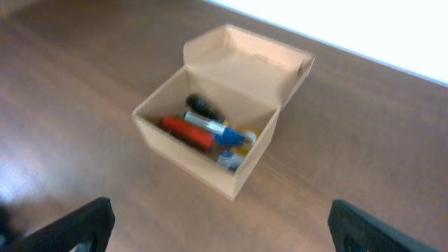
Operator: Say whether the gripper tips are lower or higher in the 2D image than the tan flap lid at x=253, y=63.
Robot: lower
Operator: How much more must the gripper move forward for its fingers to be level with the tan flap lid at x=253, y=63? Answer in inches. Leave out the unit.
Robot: 15.1
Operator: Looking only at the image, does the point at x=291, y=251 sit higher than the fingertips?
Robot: no
